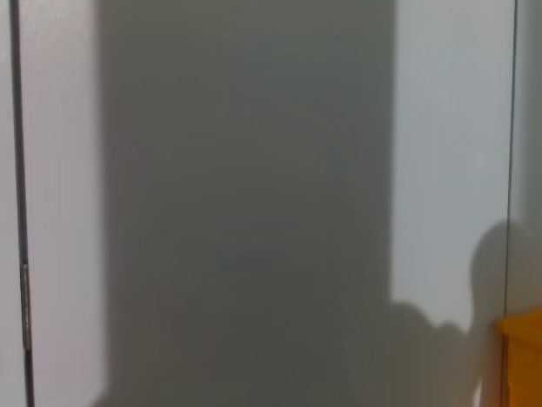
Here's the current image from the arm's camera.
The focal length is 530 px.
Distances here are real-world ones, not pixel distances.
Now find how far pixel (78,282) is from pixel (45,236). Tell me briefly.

It comes to 0.030 metres.

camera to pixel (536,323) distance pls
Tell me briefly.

The camera is 0.491 metres from pixel (536,323).

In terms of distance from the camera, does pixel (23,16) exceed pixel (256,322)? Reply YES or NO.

NO.

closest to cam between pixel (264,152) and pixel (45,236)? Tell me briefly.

Pixel (45,236) is in front.

